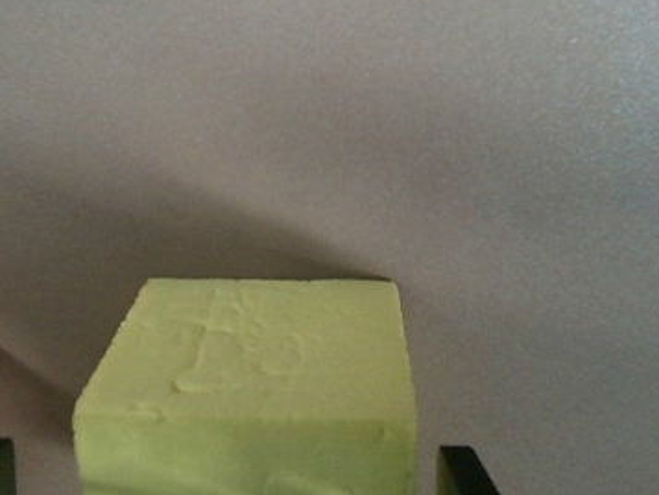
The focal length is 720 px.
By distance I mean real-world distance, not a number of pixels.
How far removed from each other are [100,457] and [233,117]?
81 mm

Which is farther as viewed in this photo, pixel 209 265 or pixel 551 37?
pixel 209 265

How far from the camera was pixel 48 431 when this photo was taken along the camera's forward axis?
7.87 inches

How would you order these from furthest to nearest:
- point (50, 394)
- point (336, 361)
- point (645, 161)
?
point (50, 394)
point (645, 161)
point (336, 361)

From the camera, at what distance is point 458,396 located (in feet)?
0.637

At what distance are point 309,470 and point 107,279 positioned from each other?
8.2cm

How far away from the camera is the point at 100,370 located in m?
0.138

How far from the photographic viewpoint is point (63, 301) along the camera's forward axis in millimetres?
184

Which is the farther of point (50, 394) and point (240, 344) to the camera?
point (50, 394)

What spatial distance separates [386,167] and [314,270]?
0.104ft

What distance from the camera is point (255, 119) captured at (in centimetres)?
16.6

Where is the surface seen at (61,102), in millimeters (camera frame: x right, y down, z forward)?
(-64, -35, 165)

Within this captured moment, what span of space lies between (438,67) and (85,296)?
0.346 ft

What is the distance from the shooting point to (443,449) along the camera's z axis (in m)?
0.152

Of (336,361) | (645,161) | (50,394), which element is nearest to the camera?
(336,361)

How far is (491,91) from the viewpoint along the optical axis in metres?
0.164

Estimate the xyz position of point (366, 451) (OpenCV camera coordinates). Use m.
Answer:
(0.006, 0.035, 0.127)

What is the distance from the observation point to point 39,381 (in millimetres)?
194

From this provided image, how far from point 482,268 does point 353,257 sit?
0.104 ft

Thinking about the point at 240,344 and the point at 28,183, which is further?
the point at 28,183

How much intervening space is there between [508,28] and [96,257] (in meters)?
0.113

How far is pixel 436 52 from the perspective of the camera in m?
0.161

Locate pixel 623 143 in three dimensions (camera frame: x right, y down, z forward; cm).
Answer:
(6.7, -2.4, 16.8)
